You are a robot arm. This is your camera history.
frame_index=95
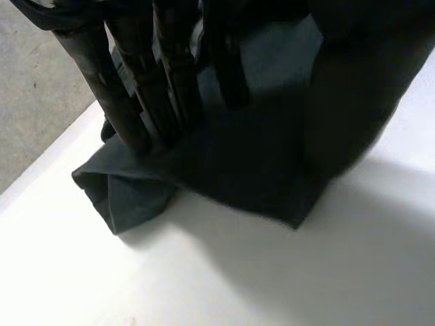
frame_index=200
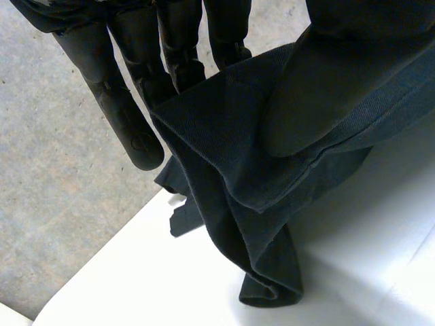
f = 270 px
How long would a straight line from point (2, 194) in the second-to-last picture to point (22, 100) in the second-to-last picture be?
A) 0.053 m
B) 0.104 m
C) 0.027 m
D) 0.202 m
D
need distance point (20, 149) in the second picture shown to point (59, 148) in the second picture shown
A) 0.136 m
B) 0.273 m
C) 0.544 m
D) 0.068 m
D
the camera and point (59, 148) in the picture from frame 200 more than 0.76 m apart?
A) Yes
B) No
B
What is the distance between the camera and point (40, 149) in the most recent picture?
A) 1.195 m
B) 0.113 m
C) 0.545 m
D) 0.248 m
C
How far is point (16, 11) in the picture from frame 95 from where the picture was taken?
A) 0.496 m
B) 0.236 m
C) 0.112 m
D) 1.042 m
A
